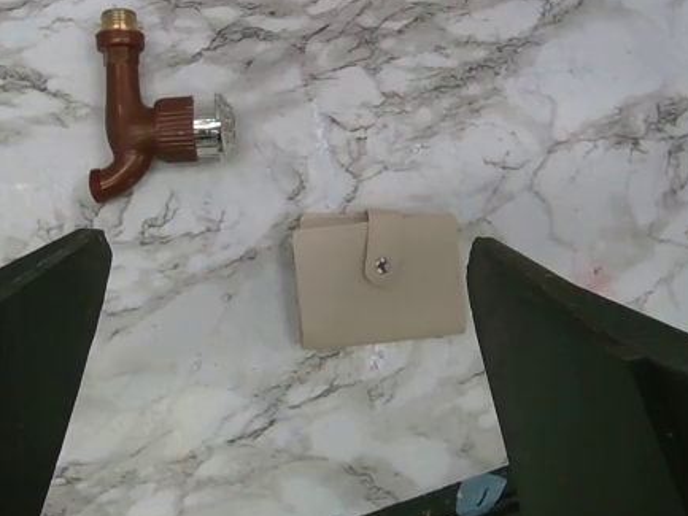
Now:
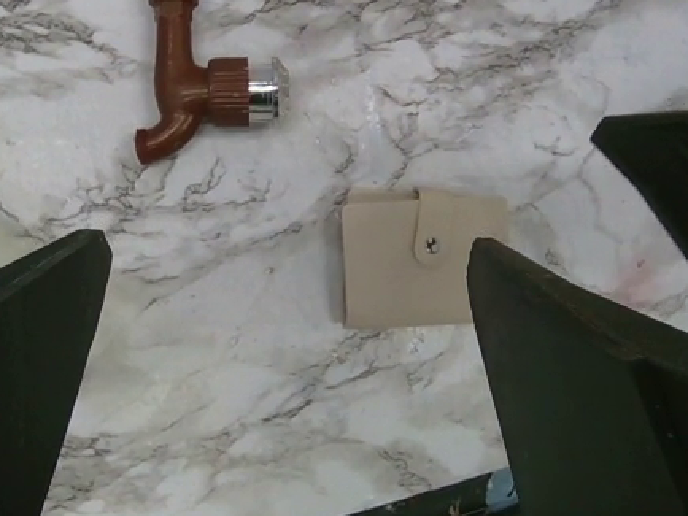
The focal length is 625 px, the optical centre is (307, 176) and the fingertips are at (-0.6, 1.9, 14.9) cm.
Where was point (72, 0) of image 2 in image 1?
[25, 51]
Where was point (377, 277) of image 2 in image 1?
[330, 298]
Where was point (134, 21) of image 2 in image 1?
[86, 67]
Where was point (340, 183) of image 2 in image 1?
[293, 209]
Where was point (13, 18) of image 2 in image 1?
out of view
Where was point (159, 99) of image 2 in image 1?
[111, 140]
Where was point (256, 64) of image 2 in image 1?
[203, 101]
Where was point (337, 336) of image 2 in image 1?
[297, 357]
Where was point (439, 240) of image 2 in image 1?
[390, 260]
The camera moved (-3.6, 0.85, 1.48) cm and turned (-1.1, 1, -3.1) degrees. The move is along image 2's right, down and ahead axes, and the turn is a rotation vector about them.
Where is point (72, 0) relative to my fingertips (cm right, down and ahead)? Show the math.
Same point in image 1: (25, 51)
Lens distortion: small
Corrected for the turn = (25, 51) rotated by (1.1, -1, 3.1) degrees = (18, 22)
Parallax in x = 18 - 72 = -54 px
Pixels from centre = 18 - 307 = -289 px
Depth = (focal length * move right - pixels from centre * move ahead) / parallax = (625 * (-3.6) - (-289) * 1.48) / (-54) = (-2250 - (-427.72)) / (-54) = -1822.28 / (-54) = 33.7 cm
Right of the camera = (x - centre x) * depth / focal length = (72 - 307) * 33.7 / 625 = -12.7 cm
Down from the camera = (y - centre y) * depth / focal length = (0 - 176) * 33.7 / 625 = -9.5 cm
Offset = (right, down, depth) - fingertips = (-12.7, -9.5, 33.7) - (-0.6, 1.9, 14.9) = (-12.1, -11.4, 18.8) cm
Between the fingers? no
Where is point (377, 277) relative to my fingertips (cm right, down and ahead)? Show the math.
Same point in image 1: (330, 298)
Lens distortion: small
Corrected for the turn = (330, 298) rotated by (1.1, -1, 3.1) degrees = (313, 286)
Parallax in x = 313 - 377 = -64 px
Pixels from centre = 313 - 307 = 6 px
Depth = (focal length * move right - pixels from centre * move ahead) / parallax = (625 * (-3.6) - 6 * 1.48) / (-64) = (-2250 - 8.88) / (-64) = -2258.88 / (-64) = 35.3 cm
Right of the camera = (x - centre x) * depth / focal length = (377 - 307) * 35.3 / 625 = 4.0 cm
Down from the camera = (y - centre y) * depth / focal length = (277 - 176) * 35.3 / 625 = 5.7 cm
Offset = (right, down, depth) - fingertips = (4.0, 5.7, 35.3) - (-0.6, 1.9, 14.9) = (4.6, 3.8, 20.4) cm
Between the fingers? no
